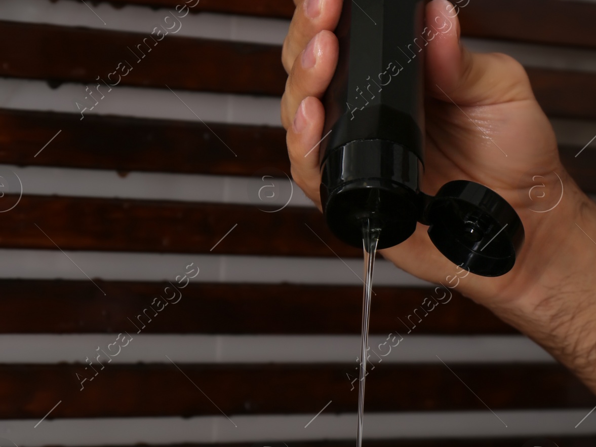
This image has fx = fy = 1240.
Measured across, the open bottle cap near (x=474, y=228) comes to 5.0 cm.
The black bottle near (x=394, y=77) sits 53.6 cm from the camera.
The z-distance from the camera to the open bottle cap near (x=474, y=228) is 55.6 cm.
